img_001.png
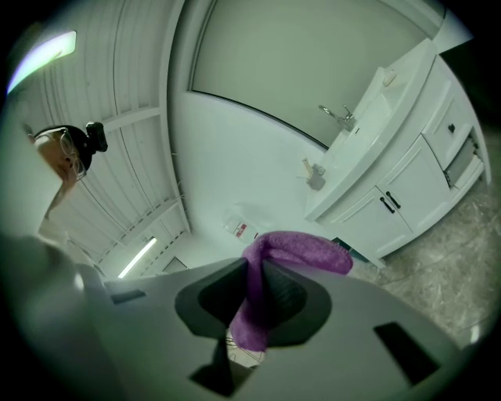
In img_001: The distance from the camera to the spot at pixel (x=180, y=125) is 1.32 m.
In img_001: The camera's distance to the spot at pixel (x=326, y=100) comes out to 0.65 m.
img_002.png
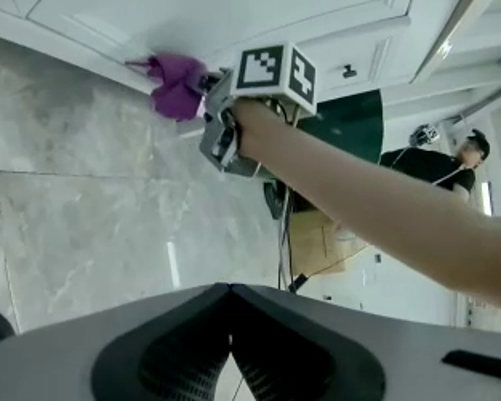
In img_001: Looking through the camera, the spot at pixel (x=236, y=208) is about 1.75 m away.
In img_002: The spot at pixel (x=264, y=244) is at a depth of 1.47 m.
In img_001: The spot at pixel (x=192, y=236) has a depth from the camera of 3.62 m.
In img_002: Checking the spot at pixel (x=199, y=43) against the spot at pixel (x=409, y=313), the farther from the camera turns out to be the spot at pixel (x=409, y=313).
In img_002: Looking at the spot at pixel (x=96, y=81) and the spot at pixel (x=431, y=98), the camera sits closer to the spot at pixel (x=96, y=81).
